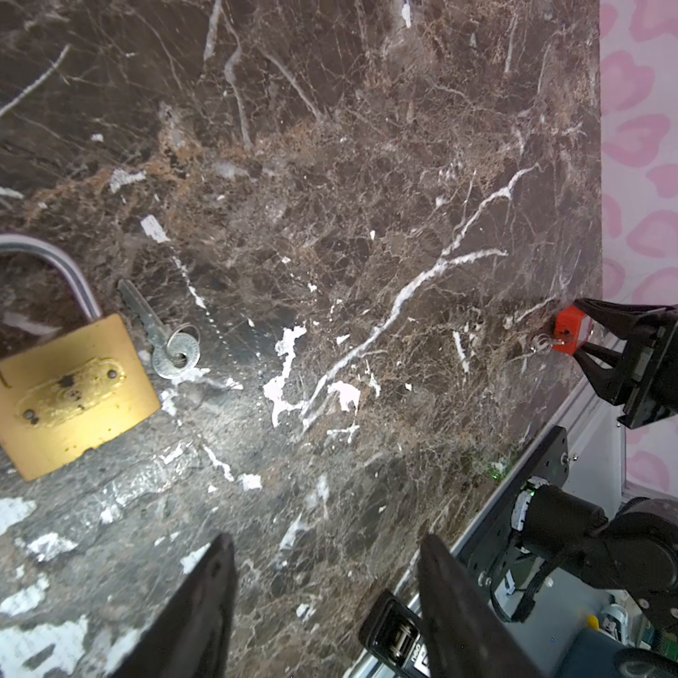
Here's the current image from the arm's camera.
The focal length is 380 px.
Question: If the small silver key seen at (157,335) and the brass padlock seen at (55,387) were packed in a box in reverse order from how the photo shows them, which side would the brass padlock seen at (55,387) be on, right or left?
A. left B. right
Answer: B.

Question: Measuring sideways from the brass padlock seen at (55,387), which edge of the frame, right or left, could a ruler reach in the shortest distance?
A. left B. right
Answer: A.

